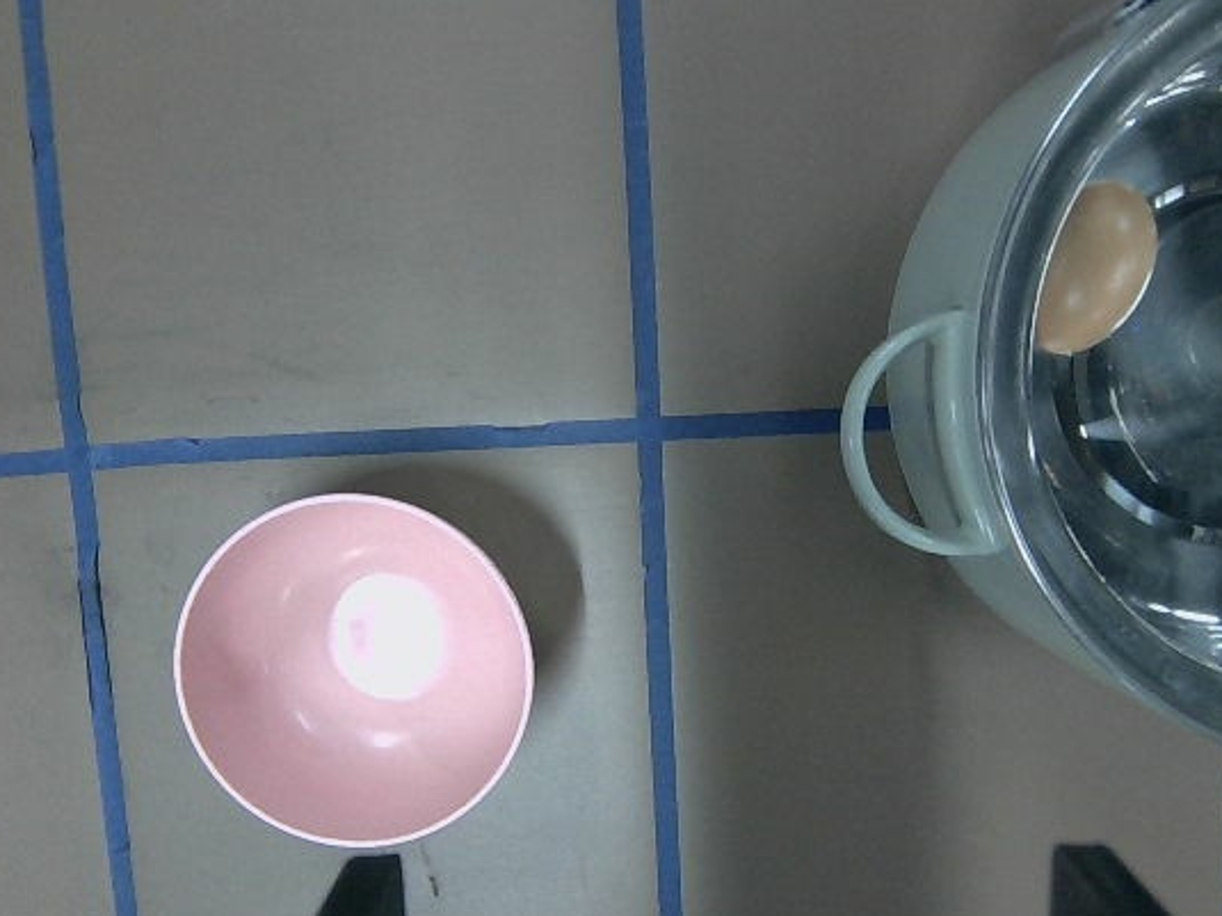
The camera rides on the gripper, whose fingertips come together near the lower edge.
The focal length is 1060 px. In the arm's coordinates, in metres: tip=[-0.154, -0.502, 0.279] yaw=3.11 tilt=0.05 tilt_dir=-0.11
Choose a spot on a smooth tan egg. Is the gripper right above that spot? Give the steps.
Smooth tan egg: pixel (1104, 252)
Going straight down, the gripper lands at: (698, 564)
Gap right in the image ≈ 0.132 m
Gap up in the image ≈ 0.116 m
Image right, in the arm's axes = (cos(yaw), sin(yaw)) = (cos(3.11), sin(3.11)) = (-1.000, 0.032)
Image up, in the arm's axes = (-sin(yaw), cos(yaw)) = (-0.032, -1.000)
Move = gap right × image right + gap up × image up = 0.132 × (-1.000, 0.032) + 0.116 × (-0.032, -1.000) = (-0.136, -0.112) m
Goal = tip + move = (-0.154, -0.502) + (-0.136, -0.112) = (-0.290, -0.614) m
Length of the move = √((-0.136)² + (-0.112)²) = 0.176 m
Lined up (within 0.02 m)? 0.176 ≥ 0.02, so no
